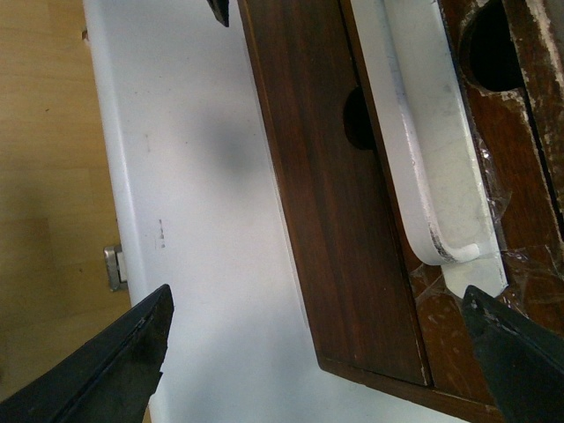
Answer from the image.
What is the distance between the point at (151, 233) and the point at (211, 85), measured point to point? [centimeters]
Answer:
13
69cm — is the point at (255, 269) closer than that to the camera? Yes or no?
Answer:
Yes
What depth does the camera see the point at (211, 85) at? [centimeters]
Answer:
29
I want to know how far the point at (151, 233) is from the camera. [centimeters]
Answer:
25
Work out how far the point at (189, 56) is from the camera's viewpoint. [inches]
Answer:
11
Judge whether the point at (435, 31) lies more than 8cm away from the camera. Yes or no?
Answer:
Yes
